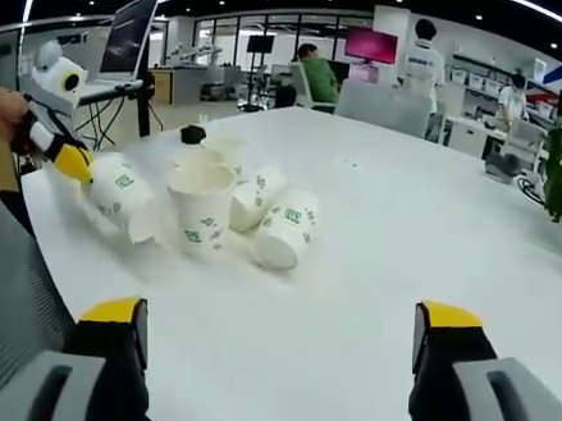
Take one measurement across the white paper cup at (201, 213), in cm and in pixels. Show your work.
True size ~ 9.9 cm
Endpoints: (201, 165), (201, 255)
Apparent size = 255 - 165 = 90 px
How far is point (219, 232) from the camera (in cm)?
27.6
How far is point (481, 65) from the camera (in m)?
3.60
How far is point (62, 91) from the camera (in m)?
0.24
